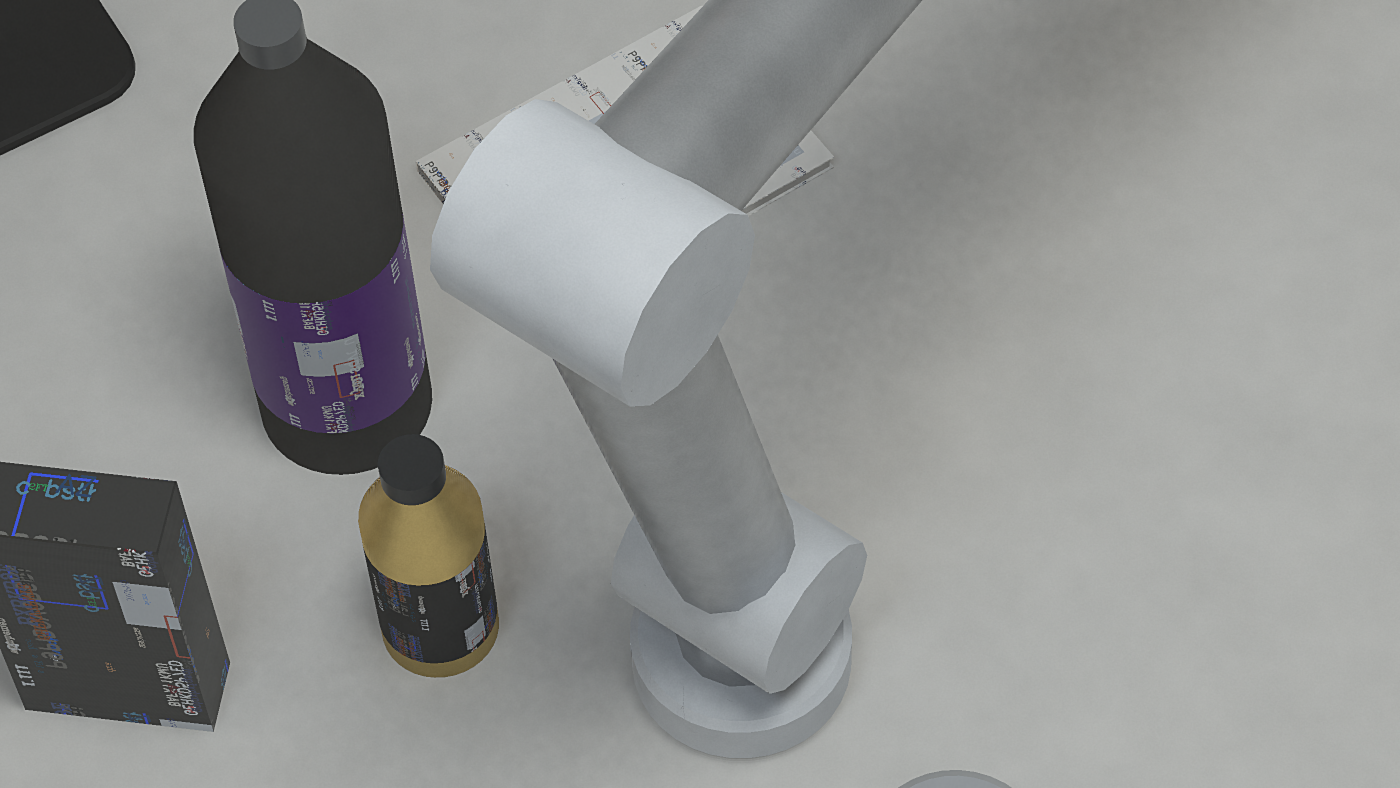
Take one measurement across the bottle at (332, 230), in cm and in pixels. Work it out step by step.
Real size: about 8.6 cm
Opposite edges: (220, 250), (403, 219)
Apparent size = sqrt((403 - 220)^2 + (250 - 219)^2) = 186 px
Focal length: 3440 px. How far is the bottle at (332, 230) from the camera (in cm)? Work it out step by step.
Depth = focal length * real size / apparent size = 3440 * 8.6 / 186 = 159.1 cm
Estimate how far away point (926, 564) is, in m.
1.701
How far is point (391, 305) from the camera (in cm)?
164.1
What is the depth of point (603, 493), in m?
1.727
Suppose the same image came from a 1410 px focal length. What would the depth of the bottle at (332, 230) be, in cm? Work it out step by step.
Depth = focal length * real size / apparent size = 1410 * 8.6 / 186 = 65.2 cm
